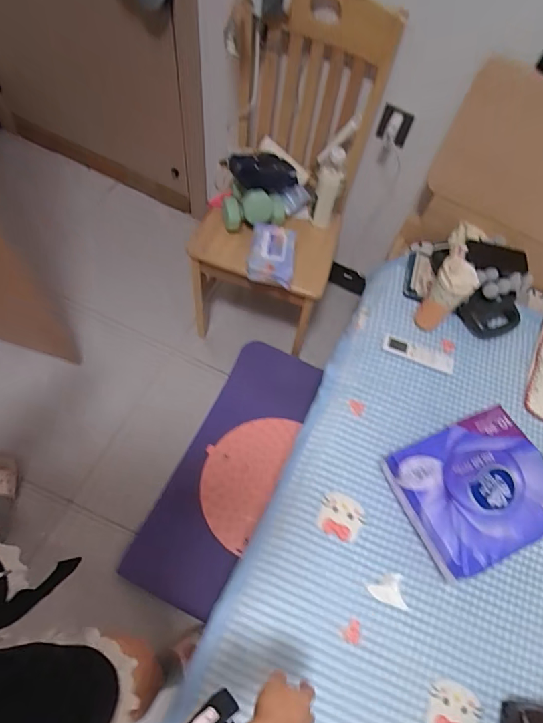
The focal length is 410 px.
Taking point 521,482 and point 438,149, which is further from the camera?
point 438,149

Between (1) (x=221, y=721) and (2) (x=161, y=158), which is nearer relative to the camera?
(1) (x=221, y=721)

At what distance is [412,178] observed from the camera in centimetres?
126.8

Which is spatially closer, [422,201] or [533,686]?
[533,686]

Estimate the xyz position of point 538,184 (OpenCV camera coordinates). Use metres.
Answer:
(0.656, -0.422, 1.028)

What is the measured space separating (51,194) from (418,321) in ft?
4.811

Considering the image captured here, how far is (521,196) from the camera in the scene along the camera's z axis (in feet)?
3.490

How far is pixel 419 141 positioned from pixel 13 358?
1.403m

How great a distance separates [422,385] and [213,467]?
2.239ft

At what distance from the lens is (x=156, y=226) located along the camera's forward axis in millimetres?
1729

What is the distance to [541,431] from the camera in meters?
0.971

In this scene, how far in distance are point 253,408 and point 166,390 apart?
325 millimetres

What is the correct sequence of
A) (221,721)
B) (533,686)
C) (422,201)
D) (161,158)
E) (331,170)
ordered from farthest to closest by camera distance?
(161,158), (422,201), (331,170), (533,686), (221,721)

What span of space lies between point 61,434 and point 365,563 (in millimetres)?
1067

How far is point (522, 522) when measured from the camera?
706 millimetres

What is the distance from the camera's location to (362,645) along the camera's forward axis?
707 millimetres

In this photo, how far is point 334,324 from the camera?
1.558 metres

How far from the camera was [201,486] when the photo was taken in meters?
1.258

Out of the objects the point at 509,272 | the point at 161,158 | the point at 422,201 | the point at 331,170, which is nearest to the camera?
the point at 509,272

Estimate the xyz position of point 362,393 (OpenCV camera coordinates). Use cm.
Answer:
(21.8, 8.3, 95.8)

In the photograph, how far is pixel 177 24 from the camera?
117.2cm

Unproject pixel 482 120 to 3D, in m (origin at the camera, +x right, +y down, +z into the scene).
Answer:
(0.496, -0.548, 1.011)

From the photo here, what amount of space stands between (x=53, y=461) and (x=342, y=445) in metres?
0.945
